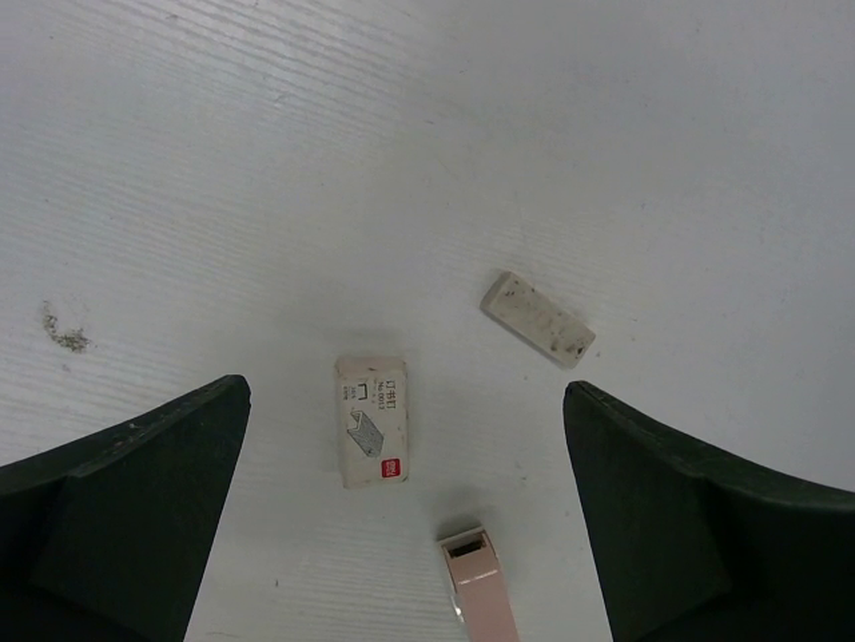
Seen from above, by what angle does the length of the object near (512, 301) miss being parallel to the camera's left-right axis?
approx. 35°
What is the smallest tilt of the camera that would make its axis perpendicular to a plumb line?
approx. 72°
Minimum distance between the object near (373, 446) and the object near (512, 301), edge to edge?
approx. 42 mm
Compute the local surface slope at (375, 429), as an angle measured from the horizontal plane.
approx. 2°
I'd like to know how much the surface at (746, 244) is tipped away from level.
approx. 0°
